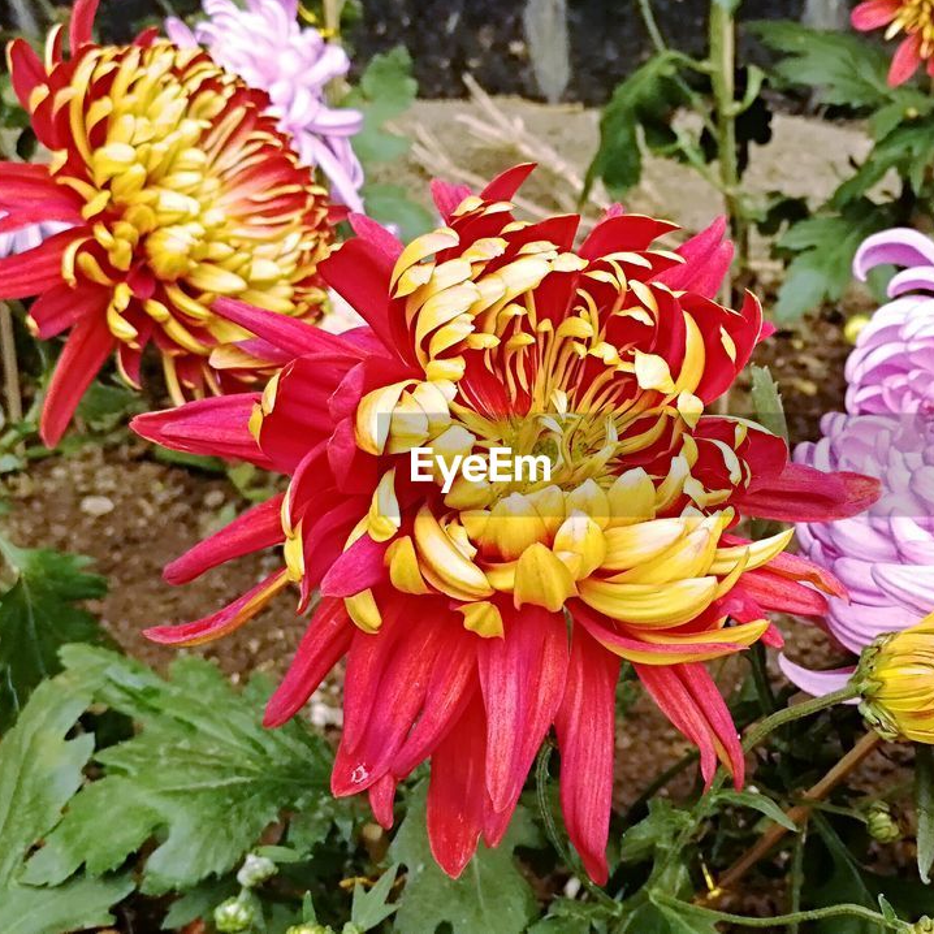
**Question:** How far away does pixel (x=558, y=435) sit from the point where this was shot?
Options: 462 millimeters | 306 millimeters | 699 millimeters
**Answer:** 306 millimeters

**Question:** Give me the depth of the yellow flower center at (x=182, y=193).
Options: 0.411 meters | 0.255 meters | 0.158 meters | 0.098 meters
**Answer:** 0.411 meters

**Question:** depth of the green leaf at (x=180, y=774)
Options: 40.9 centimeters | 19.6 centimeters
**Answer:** 40.9 centimeters

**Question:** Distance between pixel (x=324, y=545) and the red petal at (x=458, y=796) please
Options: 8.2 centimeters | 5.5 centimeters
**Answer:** 5.5 centimeters

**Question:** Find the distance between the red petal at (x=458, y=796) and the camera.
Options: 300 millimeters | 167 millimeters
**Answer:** 300 millimeters

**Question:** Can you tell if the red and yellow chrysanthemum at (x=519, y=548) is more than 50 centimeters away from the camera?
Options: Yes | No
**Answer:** No

